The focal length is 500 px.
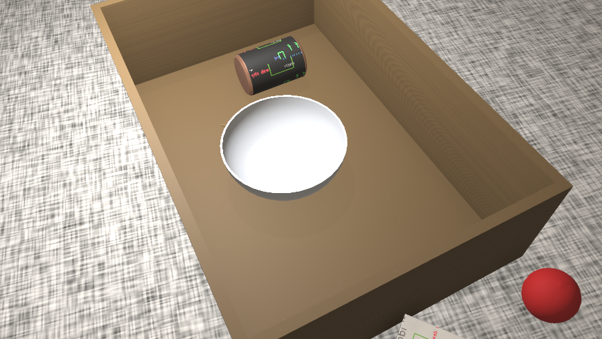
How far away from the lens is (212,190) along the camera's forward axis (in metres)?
0.76

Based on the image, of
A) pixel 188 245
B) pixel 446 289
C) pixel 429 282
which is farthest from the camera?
pixel 188 245

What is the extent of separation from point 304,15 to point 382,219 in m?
0.46

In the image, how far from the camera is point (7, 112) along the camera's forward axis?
2.868 feet

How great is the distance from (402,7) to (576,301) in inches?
26.40

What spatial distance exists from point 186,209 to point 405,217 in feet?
1.09

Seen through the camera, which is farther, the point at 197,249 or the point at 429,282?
the point at 429,282

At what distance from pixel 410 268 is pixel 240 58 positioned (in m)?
0.49

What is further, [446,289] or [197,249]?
[446,289]

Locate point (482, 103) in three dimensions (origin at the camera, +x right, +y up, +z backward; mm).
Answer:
(229, 83, -626)

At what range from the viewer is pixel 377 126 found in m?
0.83

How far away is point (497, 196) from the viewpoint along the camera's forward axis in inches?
26.04

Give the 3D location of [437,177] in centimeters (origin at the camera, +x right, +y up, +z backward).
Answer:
(21.1, -1.2, -76.5)

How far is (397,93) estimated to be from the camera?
2.621 ft

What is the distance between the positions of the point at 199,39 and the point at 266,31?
0.14 m

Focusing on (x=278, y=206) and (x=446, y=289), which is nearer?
(x=446, y=289)

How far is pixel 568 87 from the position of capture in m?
0.88

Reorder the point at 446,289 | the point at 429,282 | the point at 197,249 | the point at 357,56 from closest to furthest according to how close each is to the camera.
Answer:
the point at 197,249, the point at 429,282, the point at 446,289, the point at 357,56

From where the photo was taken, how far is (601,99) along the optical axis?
2.813ft

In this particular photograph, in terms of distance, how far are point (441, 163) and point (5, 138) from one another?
2.359 feet

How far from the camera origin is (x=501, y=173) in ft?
2.08

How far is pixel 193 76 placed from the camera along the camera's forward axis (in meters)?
0.91

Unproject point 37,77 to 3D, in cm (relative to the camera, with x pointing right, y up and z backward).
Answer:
(-49.2, 17.1, -92.6)
